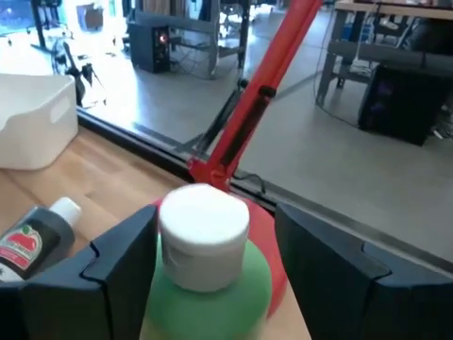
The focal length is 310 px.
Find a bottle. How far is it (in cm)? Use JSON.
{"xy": [33, 246], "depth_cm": 23.1}
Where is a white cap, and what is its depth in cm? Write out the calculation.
Position in the image: (65, 208)
Edges: (56, 201), (78, 218)
Apparent size = √((78 − 56)² + (218 − 201)²) = 28 px
Actual size ≈ 2.6 cm
Distance = focal length × actual size ÷ apparent size = 310 × 2.6 ÷ 28 = 28.8 cm
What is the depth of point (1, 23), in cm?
400.5
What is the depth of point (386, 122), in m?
2.210
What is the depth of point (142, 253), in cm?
8.2
